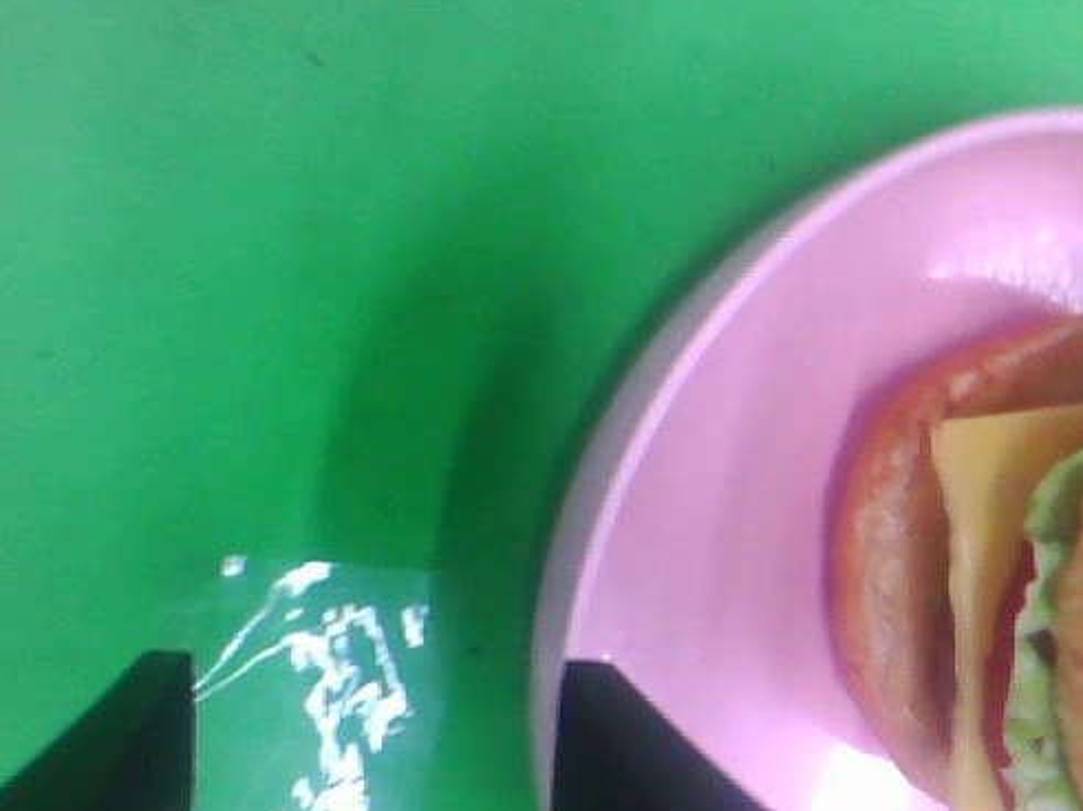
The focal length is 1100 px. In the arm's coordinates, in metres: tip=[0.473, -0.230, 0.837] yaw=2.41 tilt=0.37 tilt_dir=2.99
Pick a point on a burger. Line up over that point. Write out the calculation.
Burger: pixel (984, 600)
Where the gripper would land: (253, 566)
Error right in the image ≈ 0.103 m
Error up in the image ≈ 0.000 m
Image right, in the arm's axes = (cos(yaw), sin(yaw)) = (cos(2.41), sin(2.41)) = (-0.744, 0.668)
Image up, in the arm's axes = (-sin(yaw), cos(yaw)) = (-0.668, -0.744)
Move = error right * image right + error up * image up = 0.103 * (-0.744, 0.668) + 0.000 * (-0.668, -0.744) = (-0.077, 0.069) m
Goal = tip + move = (0.473, -0.230) + (-0.077, 0.069) = (0.396, -0.161) m
Length of the move = sqrt((-0.077)^2 + 0.069^2) = 0.103 m
Lined up already (within 0.02 m)? 0.103 >= 0.02, so no
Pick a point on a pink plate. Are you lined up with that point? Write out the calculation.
Pink plate: pixel (720, 534)
Where the gripper would land: (253, 566)
Error right in the image ≈ 0.080 m
Error up in the image ≈ 0.005 m
Image right, in the arm's axes = (cos(yaw), sin(yaw)) = (cos(2.41), sin(2.41)) = (-0.744, 0.668)
Image up, in the arm's axes = (-sin(yaw), cos(yaw)) = (-0.668, -0.744)
Move = error right * image right + error up * image up = 0.080 * (-0.744, 0.668) + 0.005 * (-0.668, -0.744) = (-0.063, 0.050) m
Goal = tip + move = (0.473, -0.230) + (-0.063, 0.050) = (0.410, -0.180) m
Length of the move = sqrt((-0.063)^2 + 0.050^2) = 0.080 m
Lined up (within 0.02 m)? 0.080 >= 0.02, so no
